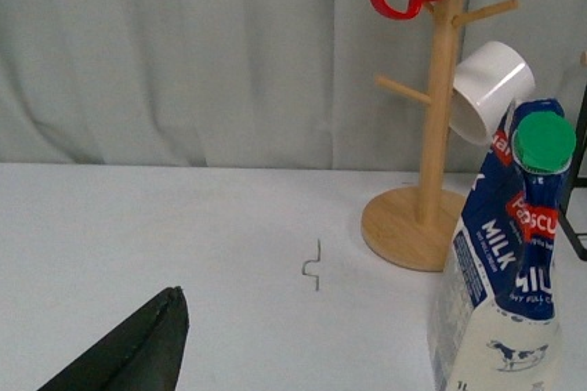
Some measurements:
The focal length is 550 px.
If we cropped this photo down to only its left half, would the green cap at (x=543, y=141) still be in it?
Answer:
No.
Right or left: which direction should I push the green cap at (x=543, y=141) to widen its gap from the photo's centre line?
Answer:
Right.
